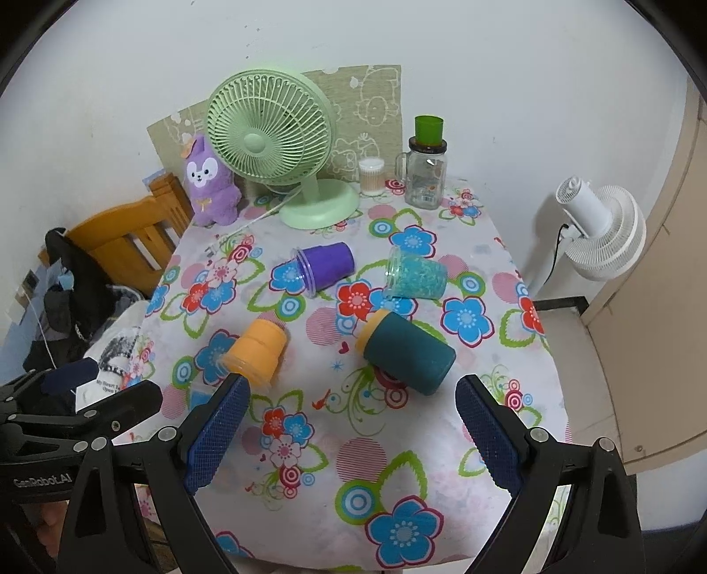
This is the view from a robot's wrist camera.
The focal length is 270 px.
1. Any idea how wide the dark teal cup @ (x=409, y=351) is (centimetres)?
6 cm.
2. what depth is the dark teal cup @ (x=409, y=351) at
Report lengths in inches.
12 in.
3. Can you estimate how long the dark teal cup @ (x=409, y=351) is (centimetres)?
11 cm.
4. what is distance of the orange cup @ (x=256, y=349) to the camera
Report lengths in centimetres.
31 cm.
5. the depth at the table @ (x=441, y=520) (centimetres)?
22 cm.
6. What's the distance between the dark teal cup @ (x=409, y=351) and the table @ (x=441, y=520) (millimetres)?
208 mm.
